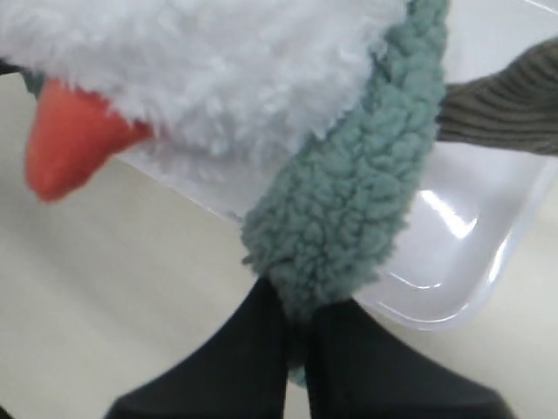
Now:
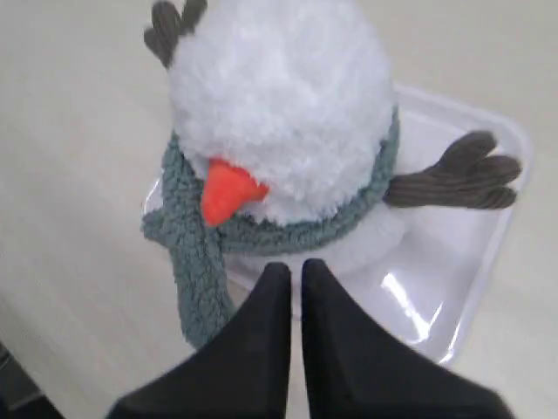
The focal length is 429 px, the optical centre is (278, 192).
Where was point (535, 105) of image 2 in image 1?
out of view
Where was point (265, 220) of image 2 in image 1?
moved
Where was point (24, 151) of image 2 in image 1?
out of view
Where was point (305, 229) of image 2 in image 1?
moved
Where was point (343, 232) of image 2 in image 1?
moved
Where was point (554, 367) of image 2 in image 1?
out of view
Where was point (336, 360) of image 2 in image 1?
on the gripper
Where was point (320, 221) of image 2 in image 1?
moved
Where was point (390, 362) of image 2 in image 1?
on the gripper
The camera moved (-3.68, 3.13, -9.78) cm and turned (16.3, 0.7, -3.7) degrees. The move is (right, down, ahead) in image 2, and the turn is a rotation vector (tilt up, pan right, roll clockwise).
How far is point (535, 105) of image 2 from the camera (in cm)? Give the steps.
Match in image 1: out of view, so can't triangulate
Estimated depth ≈ 33.5 cm
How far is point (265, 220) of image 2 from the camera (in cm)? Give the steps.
Match in image 1: it moved, so can't triangulate
Estimated depth ≈ 21.5 cm
